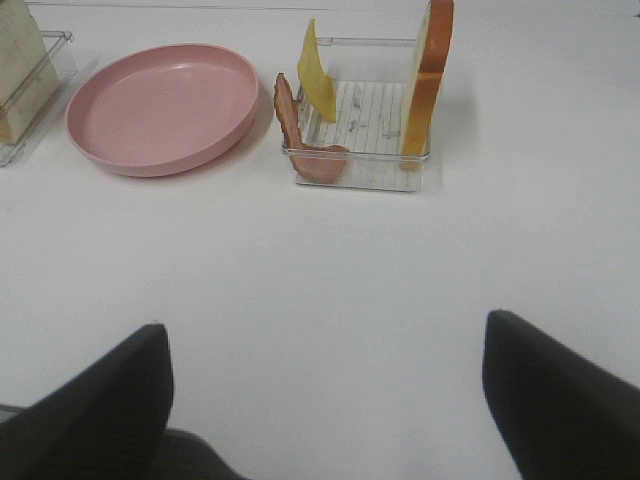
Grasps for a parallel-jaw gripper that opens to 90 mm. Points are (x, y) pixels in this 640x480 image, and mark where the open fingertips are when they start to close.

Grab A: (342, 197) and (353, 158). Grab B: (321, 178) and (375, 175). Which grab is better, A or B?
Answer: A

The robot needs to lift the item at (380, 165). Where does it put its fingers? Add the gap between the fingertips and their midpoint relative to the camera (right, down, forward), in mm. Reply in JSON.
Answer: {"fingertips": [[270, 106], [306, 117]], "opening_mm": 39, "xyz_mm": [-29, -99, 454]}

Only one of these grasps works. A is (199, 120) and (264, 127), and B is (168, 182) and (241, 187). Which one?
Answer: A

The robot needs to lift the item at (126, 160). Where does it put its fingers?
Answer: [[197, 116], [271, 120]]

